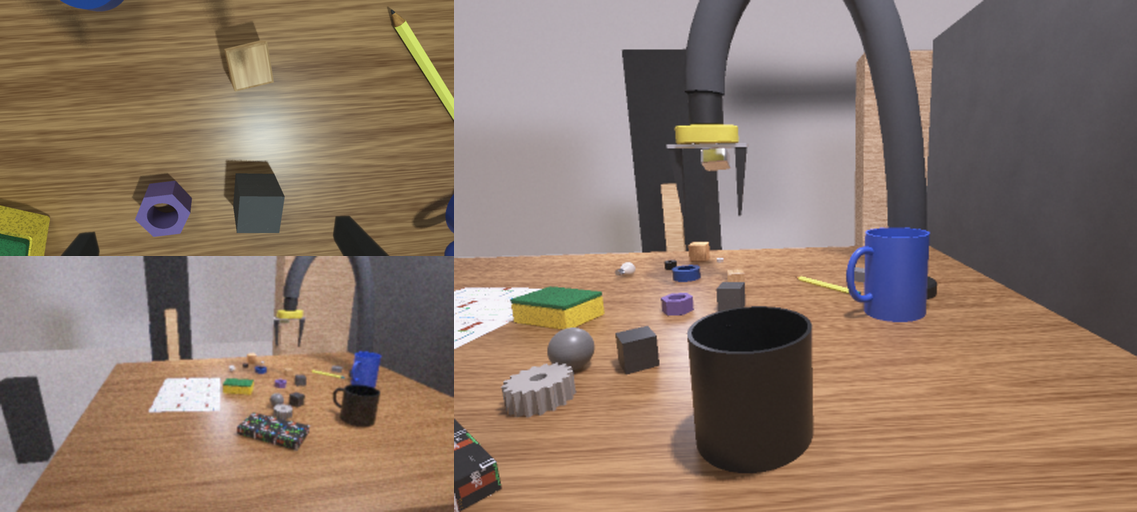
Operator: What's the camera's distance to the pencil located at [423, 61]?
Robot: approx. 19.3 cm
Operator: Of the block located at [257, 203] and pixel [105, 0], which has the smaller depth?
Robot: pixel [105, 0]
Operator: Depth-wise, which is further back, the cube located at [249, 65] or pixel [164, 108]?
Robot: pixel [164, 108]
Operator: Camera-to-nut located at [162, 219] range?
Robot: approx. 22.4 cm
Operator: Depth estimate for pixel [237, 2], please.
Robot: approx. 17.9 cm
Operator: Report the depth value at pixel [198, 111].
Robot: approx. 20.3 cm
